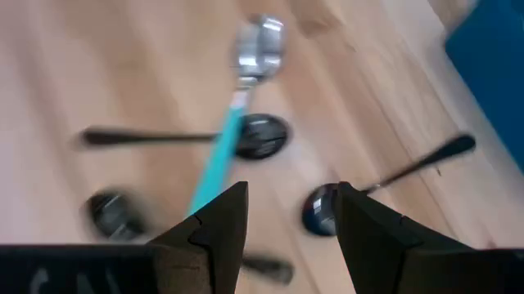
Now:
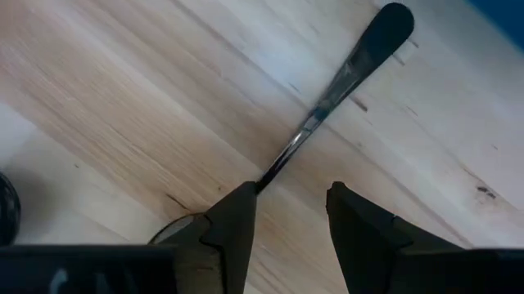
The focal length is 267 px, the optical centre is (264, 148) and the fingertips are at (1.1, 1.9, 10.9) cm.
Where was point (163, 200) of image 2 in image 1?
[328, 171]
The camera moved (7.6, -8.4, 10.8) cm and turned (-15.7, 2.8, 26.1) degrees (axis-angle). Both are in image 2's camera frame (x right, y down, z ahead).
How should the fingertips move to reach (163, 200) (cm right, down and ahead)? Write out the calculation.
Match in image 1: (328, 171)
Lens distortion: small
Corrected for the turn = (328, 171) rotated by (15.7, -2.8, -26.1) degrees = (303, 71)
Disparity in x = 303 − 163 = 140 px
Pixels from centre = 303 − 264 = 39 px
Depth = (focal length × move right − pixels from centre × move ahead) / disparity = (267 × 7.6 − 39 × 10.8) / 140 = (2029.2 − 421.2) / 140 = 1608 / 140 = 11.5 cm
Right of the camera = (x − centre x) × depth / focal length = (163 − 264) × 11.5 / 267 = -4.4 cm
Down from the camera = (y − centre y) × depth / focal length = (200 − 148) × 11.5 / 267 = 2.2 cm
Offset = (right, down, depth) − fingertips = (-4.4, 2.2, 11.5) − (1.1, 1.9, 10.9) = (-5.5, 0.3, 0.6) cm
Between the fingers? no
